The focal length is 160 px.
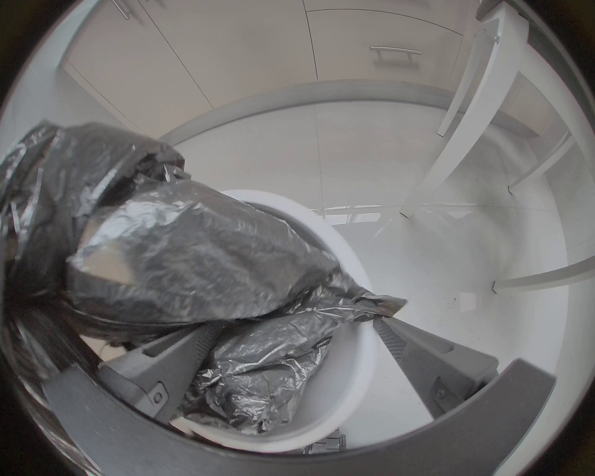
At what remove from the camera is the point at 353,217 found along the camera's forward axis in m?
0.36

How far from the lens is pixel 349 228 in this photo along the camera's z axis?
0.35 metres

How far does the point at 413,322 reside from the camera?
272 mm

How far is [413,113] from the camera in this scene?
0.41 meters

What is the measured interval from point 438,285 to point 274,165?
20.77 inches

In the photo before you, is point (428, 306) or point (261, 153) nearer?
point (428, 306)

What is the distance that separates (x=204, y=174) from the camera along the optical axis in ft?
1.64

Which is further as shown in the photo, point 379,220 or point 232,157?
point 232,157

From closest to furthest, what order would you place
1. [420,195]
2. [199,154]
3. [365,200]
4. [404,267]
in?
1. [420,195]
2. [404,267]
3. [365,200]
4. [199,154]

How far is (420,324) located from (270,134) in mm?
687

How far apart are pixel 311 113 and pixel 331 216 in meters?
0.41

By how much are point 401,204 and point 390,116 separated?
1.158 ft

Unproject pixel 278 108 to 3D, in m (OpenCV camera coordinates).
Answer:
(-0.073, -0.510, 0.524)

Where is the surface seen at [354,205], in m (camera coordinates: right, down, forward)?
(0.135, -0.080, 0.366)

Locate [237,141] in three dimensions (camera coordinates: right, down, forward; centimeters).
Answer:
(-22.2, -35.9, 51.4)

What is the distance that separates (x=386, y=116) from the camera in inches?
16.58

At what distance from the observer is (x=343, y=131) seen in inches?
17.00

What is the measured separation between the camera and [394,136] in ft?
1.30

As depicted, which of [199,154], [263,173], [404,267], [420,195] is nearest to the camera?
[420,195]

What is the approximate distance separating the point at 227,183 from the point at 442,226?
608 millimetres

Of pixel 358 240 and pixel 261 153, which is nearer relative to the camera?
pixel 358 240

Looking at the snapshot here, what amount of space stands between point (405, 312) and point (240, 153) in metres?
0.65

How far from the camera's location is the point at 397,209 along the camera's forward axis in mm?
341
